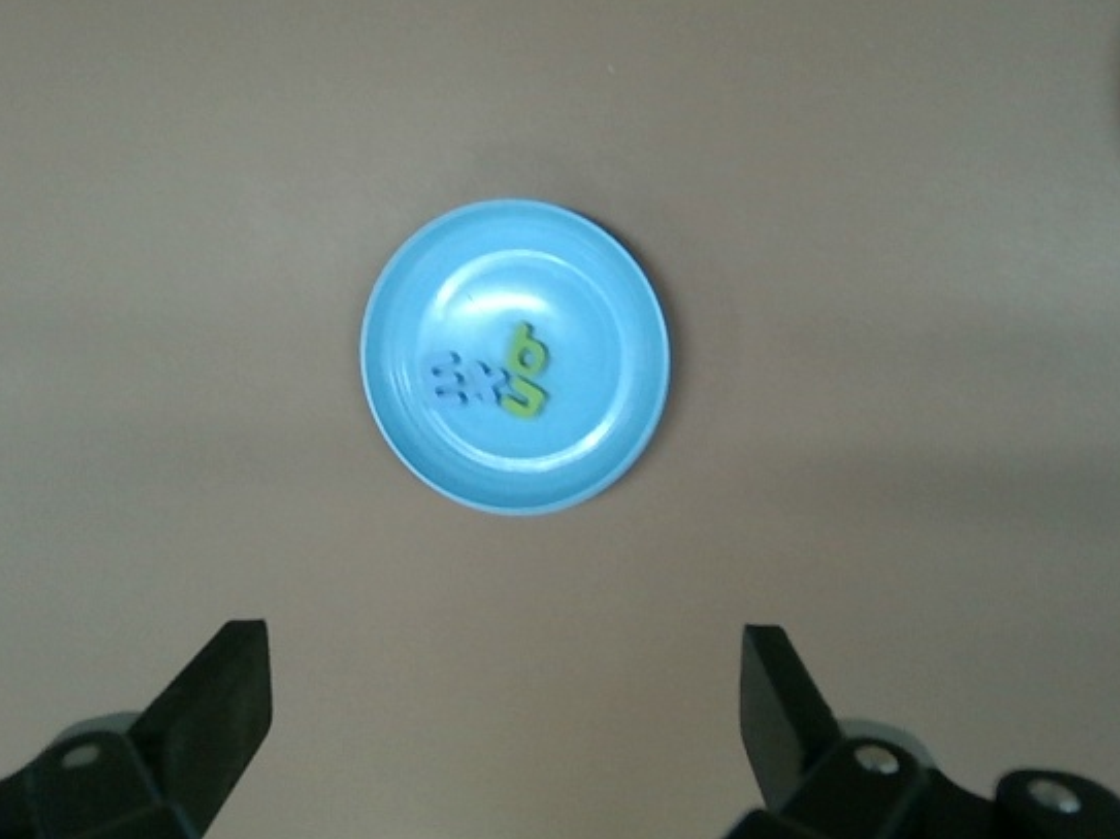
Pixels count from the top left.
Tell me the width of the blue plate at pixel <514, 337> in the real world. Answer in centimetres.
around 19.9 cm
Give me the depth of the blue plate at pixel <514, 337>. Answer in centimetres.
around 52.1 cm
